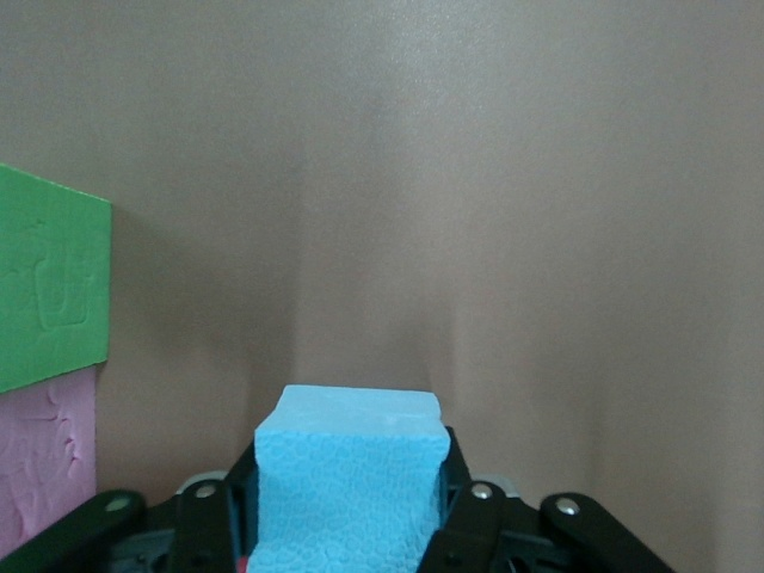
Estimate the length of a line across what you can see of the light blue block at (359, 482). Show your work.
True size ≈ 5.1 cm
Edges: (259, 478), (438, 486)
Size in pixels = sqrt((438 - 259)^2 + (486 - 478)^2) = 179 px
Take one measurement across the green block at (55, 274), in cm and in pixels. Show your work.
True size ≈ 6.0 cm
Edges: (55, 184), (55, 375)
Size in pixels = 375 - 184 = 191 px
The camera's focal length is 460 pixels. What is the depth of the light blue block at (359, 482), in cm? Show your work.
Distance from the camera = focal length * true size / size in pixels = 460 * 5.1 / 179 = 13.1 cm
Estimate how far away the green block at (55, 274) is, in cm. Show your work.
Distance from the camera = focal length * true size / size in pixels = 460 * 6.0 / 191 = 14.5 cm
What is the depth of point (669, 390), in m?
0.20
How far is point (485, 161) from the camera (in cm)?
18.8
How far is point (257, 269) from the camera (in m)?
0.18
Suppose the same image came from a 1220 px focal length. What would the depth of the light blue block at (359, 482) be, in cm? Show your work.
Distance from the camera = focal length * true size / size in pixels = 1220 * 5.1 / 179 = 34.8 cm
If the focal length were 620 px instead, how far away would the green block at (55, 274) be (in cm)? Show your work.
Distance from the camera = focal length * true size / size in pixels = 620 * 6.0 / 191 = 19.5 cm
